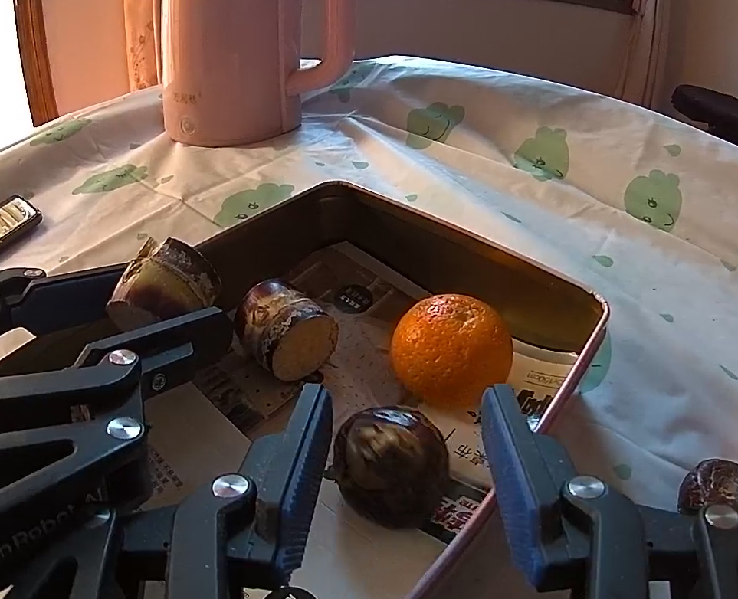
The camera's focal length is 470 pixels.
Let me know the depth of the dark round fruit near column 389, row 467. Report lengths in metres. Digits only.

0.129

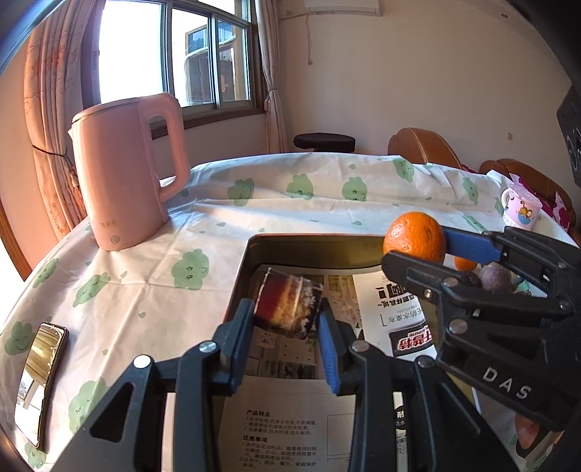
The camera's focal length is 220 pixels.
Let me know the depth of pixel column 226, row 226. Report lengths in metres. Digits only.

0.300

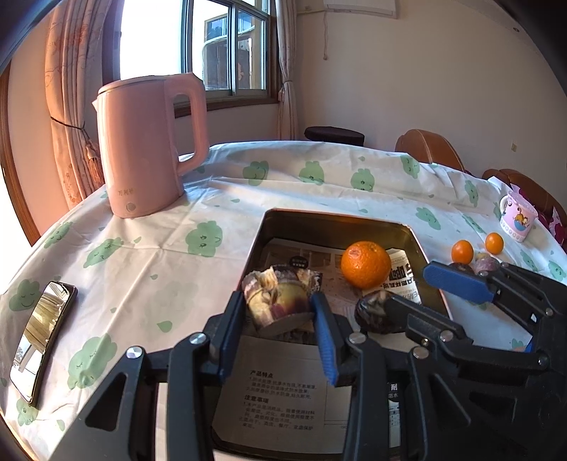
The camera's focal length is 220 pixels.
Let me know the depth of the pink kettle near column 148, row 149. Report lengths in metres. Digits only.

0.253

